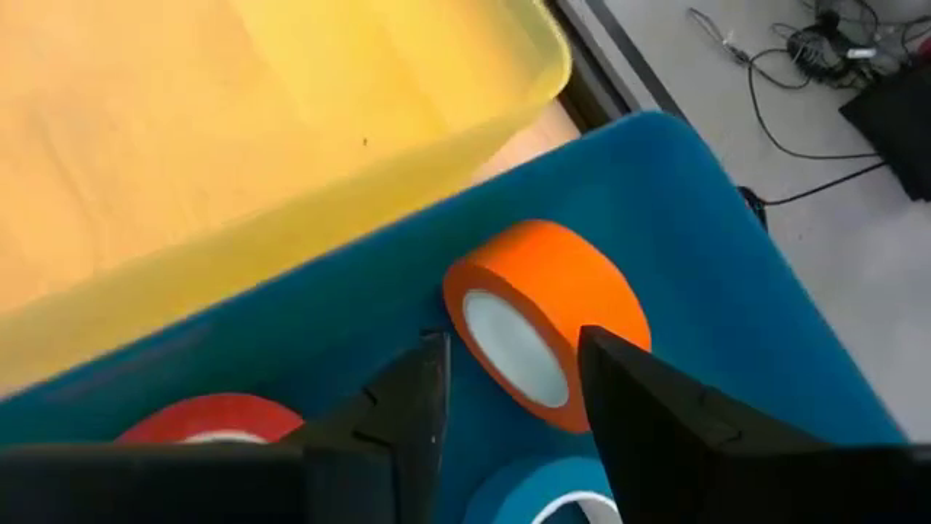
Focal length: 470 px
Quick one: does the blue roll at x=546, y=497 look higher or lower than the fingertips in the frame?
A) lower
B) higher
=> A) lower
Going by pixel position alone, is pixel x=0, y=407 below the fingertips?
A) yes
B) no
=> A) yes
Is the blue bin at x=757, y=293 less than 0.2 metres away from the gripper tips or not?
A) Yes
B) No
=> A) Yes
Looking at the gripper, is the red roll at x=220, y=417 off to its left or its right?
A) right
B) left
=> B) left
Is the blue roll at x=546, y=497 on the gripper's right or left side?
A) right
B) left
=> A) right
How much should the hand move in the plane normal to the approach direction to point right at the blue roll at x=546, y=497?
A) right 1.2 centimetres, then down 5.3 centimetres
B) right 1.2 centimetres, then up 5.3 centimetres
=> A) right 1.2 centimetres, then down 5.3 centimetres
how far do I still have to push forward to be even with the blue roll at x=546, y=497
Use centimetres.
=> 0.6 centimetres
